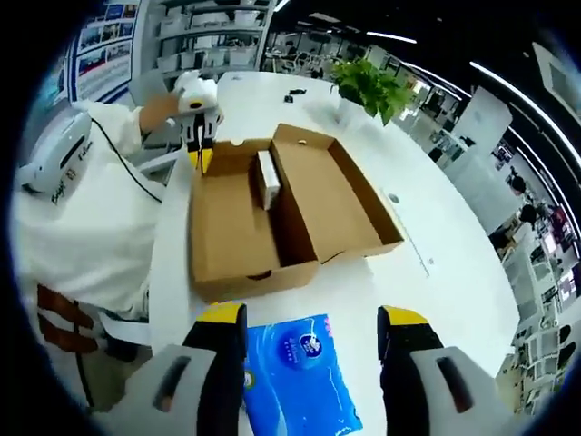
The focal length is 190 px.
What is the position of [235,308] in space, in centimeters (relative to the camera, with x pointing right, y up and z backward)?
(-4.0, -4.9, -9.5)

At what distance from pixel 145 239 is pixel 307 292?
333 millimetres

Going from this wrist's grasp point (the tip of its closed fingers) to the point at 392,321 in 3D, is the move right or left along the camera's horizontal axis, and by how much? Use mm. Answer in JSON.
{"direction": "right", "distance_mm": 34}

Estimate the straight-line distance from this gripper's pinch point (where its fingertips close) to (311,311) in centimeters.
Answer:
17.8

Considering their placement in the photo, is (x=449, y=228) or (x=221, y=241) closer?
(x=221, y=241)

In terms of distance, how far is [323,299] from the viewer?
0.300m

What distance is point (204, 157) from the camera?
0.320m

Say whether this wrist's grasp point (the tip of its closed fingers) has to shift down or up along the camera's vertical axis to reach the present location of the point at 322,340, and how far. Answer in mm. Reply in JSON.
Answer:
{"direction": "down", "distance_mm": 50}

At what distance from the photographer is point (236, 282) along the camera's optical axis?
207 mm

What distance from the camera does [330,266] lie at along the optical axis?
34.3 centimetres

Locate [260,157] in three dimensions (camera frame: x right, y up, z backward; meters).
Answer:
(-0.097, 0.135, -0.381)

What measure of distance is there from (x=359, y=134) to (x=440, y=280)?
674mm

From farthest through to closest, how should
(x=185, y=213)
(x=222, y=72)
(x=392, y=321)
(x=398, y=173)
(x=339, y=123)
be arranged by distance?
1. (x=222, y=72)
2. (x=339, y=123)
3. (x=398, y=173)
4. (x=185, y=213)
5. (x=392, y=321)

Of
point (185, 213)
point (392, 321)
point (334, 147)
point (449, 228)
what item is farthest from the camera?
point (449, 228)

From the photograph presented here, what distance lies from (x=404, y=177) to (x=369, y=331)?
570mm

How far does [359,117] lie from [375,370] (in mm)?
854

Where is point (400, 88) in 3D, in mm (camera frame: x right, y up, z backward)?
(387, 543, -570)

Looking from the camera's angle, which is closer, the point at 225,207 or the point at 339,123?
the point at 225,207

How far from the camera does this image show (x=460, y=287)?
0.385 meters

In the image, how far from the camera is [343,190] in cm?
37.6

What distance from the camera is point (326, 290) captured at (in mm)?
312

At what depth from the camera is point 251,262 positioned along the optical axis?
1.004ft

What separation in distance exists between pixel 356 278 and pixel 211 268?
25.9cm

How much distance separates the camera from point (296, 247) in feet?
0.990

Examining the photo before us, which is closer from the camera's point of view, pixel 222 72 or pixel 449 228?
pixel 449 228

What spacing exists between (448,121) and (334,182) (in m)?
5.439

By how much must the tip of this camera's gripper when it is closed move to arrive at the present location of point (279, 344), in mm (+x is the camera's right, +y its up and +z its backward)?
(-34, -48, -8)
